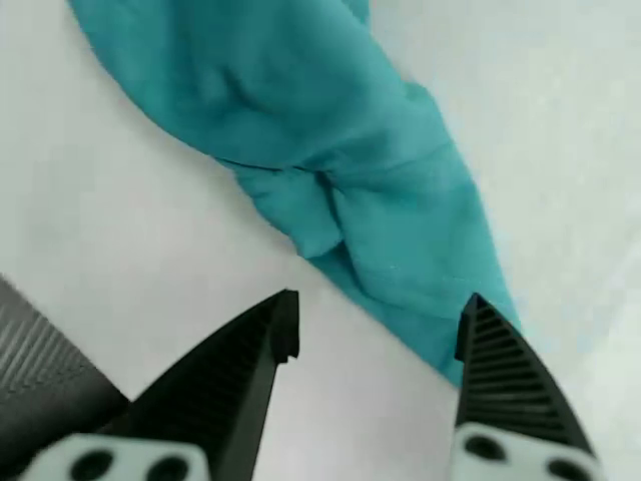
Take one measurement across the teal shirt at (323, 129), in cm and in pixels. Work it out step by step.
True size ≈ 7.7 cm
Edges: (255, 205), (387, 60)
Apparent size = √((387 − 255)² + (205 − 60)²) = 196 px
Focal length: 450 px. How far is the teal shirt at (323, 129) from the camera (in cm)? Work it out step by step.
Distance = focal length × true size / apparent size = 450 × 7.7 / 196 = 17.7 cm
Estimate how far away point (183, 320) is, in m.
0.227
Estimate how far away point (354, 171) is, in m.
0.177
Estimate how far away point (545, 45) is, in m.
0.180
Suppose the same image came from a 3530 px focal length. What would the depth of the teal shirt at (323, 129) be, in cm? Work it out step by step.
Distance = focal length × true size / apparent size = 3530 × 7.7 / 196 = 138.7 cm
